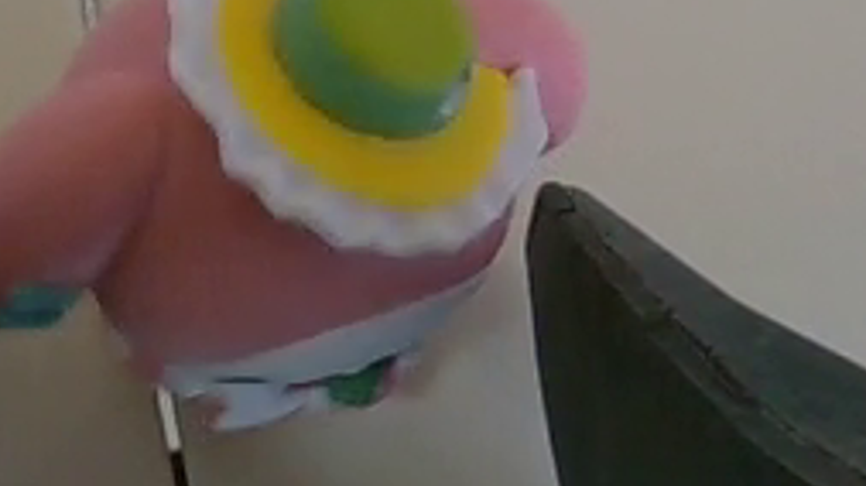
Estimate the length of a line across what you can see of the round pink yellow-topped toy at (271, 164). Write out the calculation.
True size ≈ 4.0 cm
Edge pixels: (79, 49), (476, 287)
Size in pixels = √((476 − 79)² + (287 − 49)²) = 463 px
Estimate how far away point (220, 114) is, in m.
0.103
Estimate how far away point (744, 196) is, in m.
0.163
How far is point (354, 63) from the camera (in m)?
0.103
